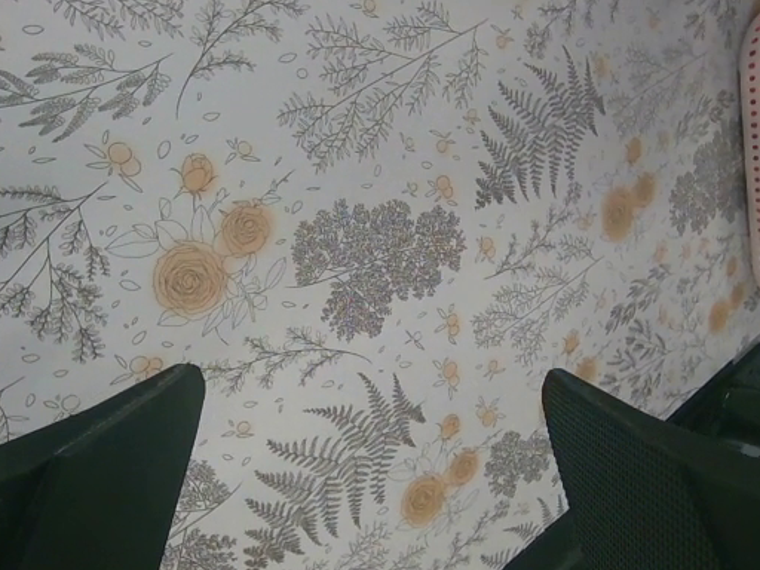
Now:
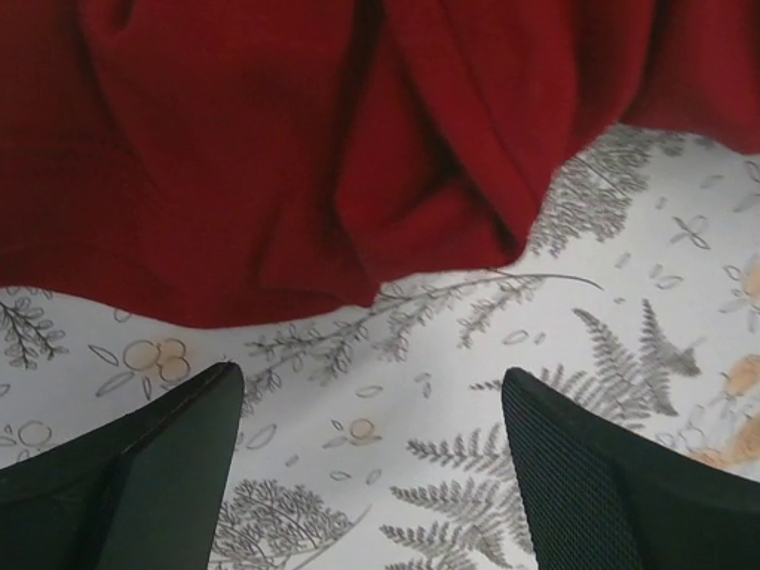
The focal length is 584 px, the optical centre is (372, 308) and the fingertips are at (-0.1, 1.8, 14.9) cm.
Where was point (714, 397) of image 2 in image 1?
[435, 438]
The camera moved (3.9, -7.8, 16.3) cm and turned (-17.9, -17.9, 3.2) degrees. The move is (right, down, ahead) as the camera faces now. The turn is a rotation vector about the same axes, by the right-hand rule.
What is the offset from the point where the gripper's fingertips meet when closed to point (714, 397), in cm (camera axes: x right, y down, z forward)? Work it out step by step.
In image 1: (435, 438)
Lens distortion: small
Without the rotation = (435, 438) rotated by (17.9, 17.9, -3.2) degrees = (633, 246)
Shift in y = 246 - 397 = -151 px
Pixels from centre = 246 - 308 = -62 px
Depth = (focal length * move down - pixels from centre * move ahead) / shift = (584 * (-7.8) - (-62) * 16.3) / (-151) = (-4555.2 - (-1010.6)) / (-151) = -3544.6 / (-151) = 23.5 cm
Right of the camera = (x - centre x) * depth / focal length = (714 - 372) * 23.5 / 584 = 13.8 cm
Down from the camera = (y - centre y) * depth / focal length = (397 - 308) * 23.5 / 584 = 3.6 cm
From the fingertips = (right, down, depth) - fingertips = (13.8, 3.6, 23.5) - (-0.1, 1.8, 14.9) = (13.9, 1.8, 8.6) cm
Between the fingers? no
